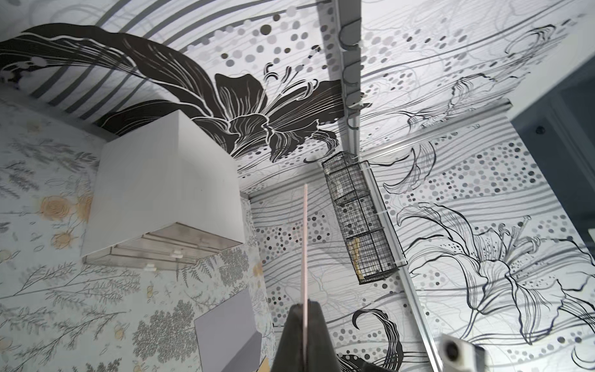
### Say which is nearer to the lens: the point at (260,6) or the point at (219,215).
It looks like the point at (260,6) is nearer.

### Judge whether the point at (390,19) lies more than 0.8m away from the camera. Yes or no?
No

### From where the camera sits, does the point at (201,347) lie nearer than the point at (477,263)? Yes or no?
Yes

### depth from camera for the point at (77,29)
Estimated at 0.257m.

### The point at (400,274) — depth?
The camera is 0.685m from the point at (400,274).

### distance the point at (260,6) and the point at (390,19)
Straight line: 0.208m.

